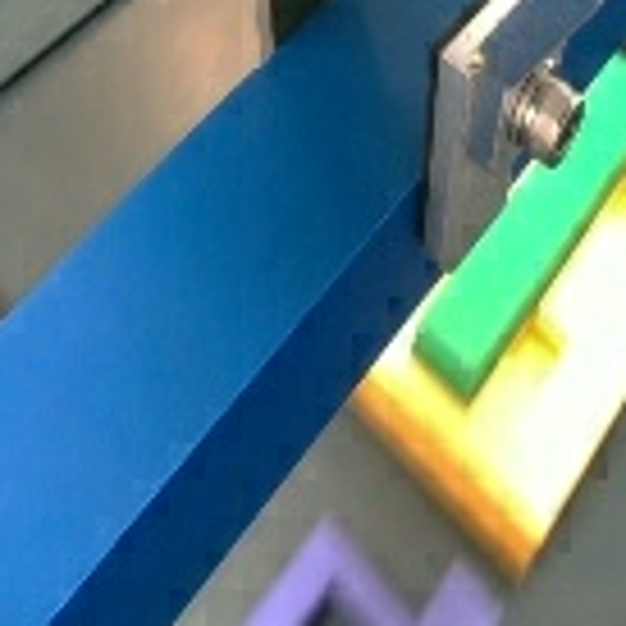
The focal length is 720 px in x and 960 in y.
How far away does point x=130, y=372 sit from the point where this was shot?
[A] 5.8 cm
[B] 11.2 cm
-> B
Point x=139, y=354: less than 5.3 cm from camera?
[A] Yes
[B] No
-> B
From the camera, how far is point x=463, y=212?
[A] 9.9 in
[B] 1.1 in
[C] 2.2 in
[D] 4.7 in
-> D
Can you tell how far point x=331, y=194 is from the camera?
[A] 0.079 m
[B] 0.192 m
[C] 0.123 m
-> C
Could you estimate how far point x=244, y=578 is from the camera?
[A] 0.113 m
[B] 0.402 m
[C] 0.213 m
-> B
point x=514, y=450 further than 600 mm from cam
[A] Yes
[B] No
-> B
